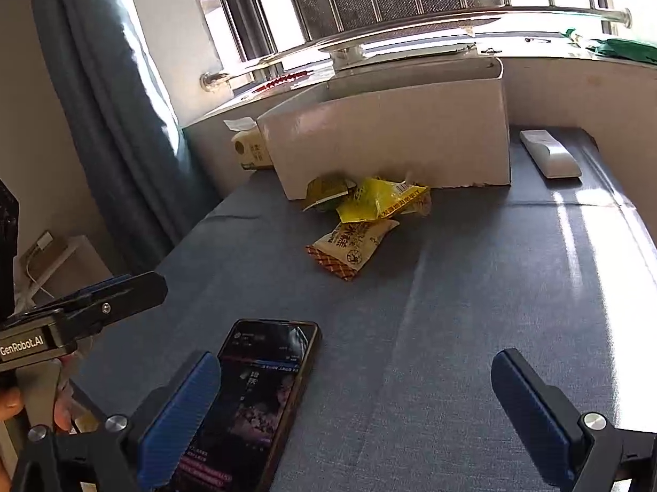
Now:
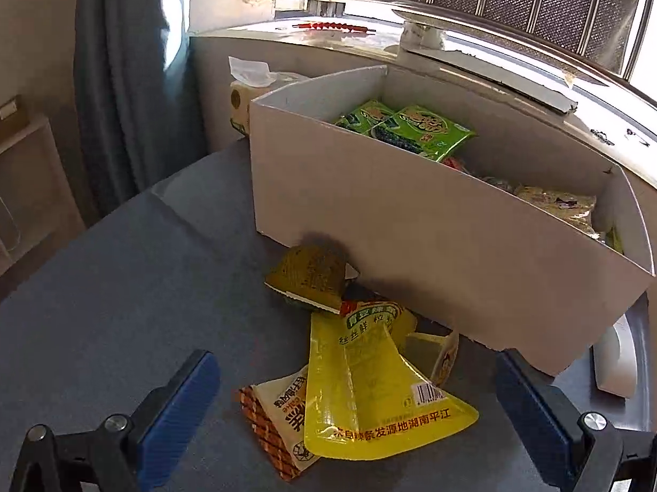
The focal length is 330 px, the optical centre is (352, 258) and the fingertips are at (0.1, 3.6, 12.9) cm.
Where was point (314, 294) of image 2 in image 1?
[331, 192]
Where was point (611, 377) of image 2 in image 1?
[552, 166]
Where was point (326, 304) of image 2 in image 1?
[339, 192]
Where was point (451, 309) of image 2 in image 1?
[415, 172]
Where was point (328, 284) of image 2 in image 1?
[336, 184]
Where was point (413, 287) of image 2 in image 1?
[387, 172]
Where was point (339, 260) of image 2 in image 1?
[340, 177]
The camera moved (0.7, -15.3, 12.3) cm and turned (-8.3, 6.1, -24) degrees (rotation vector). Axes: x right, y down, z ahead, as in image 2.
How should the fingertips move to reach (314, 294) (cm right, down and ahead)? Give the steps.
In image 1: (331, 192)
Lens distortion: small
Without the rotation = (331, 192) rotated by (8.3, -6.1, 24) degrees = (335, 131)
Shift in y = 131 - 294 = -163 px
Pixels from centre = 131 - 258 = -127 px
Depth = (focal length · move down - pixels from centre · move ahead) / shift = (330 · (-15.3) - (-127) · 12.3) / (-163) = (-5049 - (-1562.1)) / (-163) = -3486.9 / (-163) = 21.4 cm
Right of the camera = (x - centre x) · depth / focal length = (314 - 352) · 21.4 / 330 = -2.5 cm
Down from the camera = (y - centre y) · depth / focal length = (294 - 258) · 21.4 / 330 = 2.3 cm
From the fingertips = (right, down, depth) - fingertips = (-2.5, 2.3, 21.4) - (0.1, 3.6, 12.9) = (-2.6, -1.3, 8.5) cm
If I closed now, would that point be between the fingertips? no
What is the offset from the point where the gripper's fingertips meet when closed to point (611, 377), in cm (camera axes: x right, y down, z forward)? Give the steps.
In image 1: (552, 166)
Lens distortion: too large to triangulate
Estimated depth ≈ 19.5 cm
Right of the camera ≈ 21.3 cm
Down from the camera ≈ 9.7 cm
From the fingertips = (right, down, depth) - fingertips = (21.3, 9.7, 19.5) - (0.1, 3.6, 12.9) = (21.2, 6.1, 6.6) cm
If I closed now, would that point be between the fingertips? no
